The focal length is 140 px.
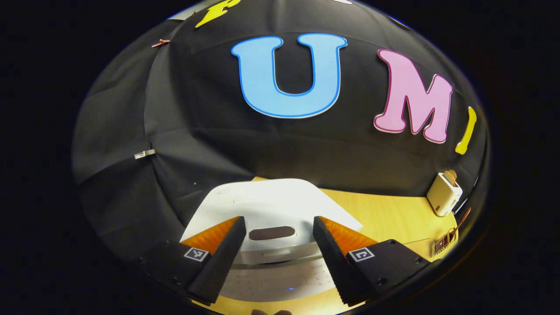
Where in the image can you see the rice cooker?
(271,210)

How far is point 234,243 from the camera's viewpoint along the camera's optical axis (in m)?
0.106

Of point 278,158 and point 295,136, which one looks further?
point 278,158

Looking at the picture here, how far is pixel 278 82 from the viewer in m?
0.333

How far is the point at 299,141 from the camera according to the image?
0.439m

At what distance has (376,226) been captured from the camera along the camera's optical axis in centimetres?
36.0

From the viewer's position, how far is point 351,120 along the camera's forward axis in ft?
1.126

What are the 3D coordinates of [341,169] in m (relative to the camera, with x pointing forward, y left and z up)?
(0.466, -0.226, -0.037)

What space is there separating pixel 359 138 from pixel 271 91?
0.301 meters

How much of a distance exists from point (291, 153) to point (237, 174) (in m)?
0.314

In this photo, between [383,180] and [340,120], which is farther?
[383,180]

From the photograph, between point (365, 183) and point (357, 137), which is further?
point (365, 183)

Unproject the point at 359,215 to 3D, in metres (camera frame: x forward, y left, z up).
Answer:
(0.425, -0.301, -0.233)

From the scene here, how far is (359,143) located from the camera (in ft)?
1.239

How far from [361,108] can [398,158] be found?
0.251m

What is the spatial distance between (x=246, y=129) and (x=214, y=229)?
15.96 inches

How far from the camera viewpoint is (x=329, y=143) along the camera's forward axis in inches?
16.19

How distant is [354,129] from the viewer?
1.171 feet
